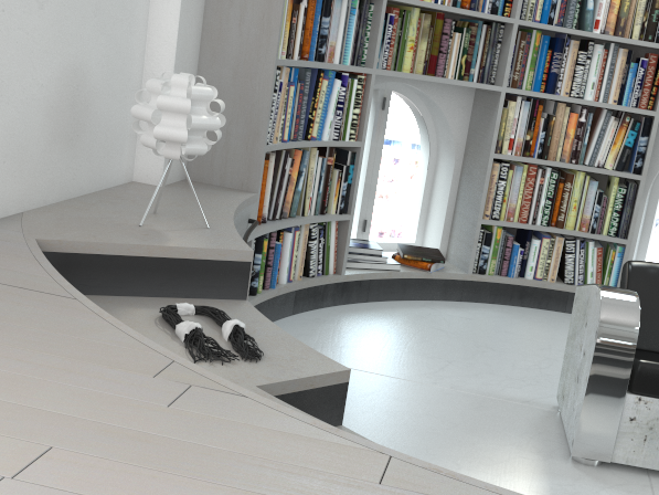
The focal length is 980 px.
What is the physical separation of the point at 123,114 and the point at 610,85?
3062 millimetres

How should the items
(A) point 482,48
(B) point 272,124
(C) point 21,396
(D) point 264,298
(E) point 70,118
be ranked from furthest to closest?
(A) point 482,48 > (D) point 264,298 > (B) point 272,124 > (E) point 70,118 > (C) point 21,396

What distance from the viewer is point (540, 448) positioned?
3.77 meters

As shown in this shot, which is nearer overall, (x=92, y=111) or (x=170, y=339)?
(x=170, y=339)

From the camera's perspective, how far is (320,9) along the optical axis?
15.4 feet

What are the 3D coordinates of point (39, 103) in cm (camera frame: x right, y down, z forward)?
(-96, -48, 333)

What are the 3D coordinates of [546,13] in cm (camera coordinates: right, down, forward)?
(124, -133, 554)

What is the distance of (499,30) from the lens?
5530 millimetres

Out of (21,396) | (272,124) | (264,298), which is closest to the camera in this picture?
(21,396)

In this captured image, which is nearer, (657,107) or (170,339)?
(170,339)

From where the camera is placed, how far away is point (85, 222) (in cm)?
334

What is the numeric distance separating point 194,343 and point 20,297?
54 centimetres

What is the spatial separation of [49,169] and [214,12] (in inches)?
46.9

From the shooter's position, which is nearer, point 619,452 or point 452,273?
point 619,452

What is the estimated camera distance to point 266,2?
13.8ft

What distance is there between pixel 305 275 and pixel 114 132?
1534mm

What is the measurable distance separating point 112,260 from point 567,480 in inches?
70.5

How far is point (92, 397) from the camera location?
1909 millimetres

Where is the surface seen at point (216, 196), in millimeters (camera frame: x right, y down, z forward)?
(-471, -215, 4167)

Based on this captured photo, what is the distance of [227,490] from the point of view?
1.61 meters

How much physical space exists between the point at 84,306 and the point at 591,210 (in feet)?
13.1

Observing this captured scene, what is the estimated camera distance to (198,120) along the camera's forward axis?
10.9 feet

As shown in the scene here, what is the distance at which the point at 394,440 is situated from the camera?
365 cm
